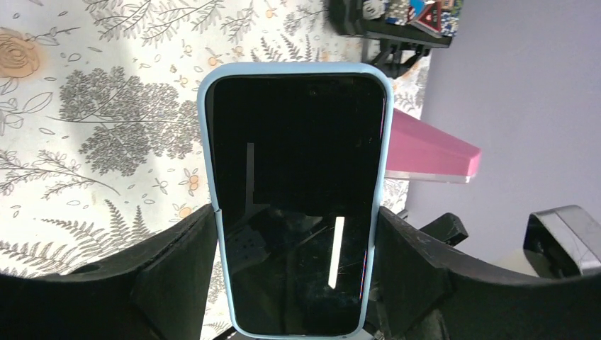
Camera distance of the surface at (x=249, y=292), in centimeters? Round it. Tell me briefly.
From the lens, the surface at (x=249, y=292) is about 15 centimeters away.

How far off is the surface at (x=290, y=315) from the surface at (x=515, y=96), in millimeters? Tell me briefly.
The estimated distance from the surface at (x=290, y=315) to the surface at (x=515, y=96) is 655 millimeters.

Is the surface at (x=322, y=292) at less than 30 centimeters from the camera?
Yes.

